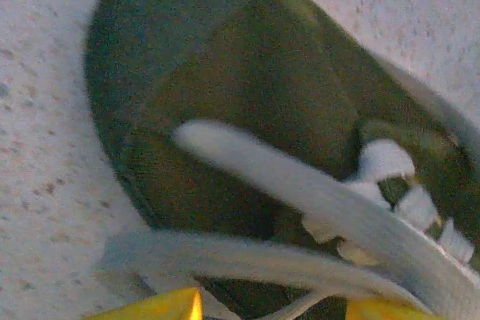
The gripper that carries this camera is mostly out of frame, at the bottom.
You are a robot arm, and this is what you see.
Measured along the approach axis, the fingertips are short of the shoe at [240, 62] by 5.4 centimeters.
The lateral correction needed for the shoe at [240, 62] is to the left.
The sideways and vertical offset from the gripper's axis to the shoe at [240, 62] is 1.1 centimeters left and 4.8 centimeters up.
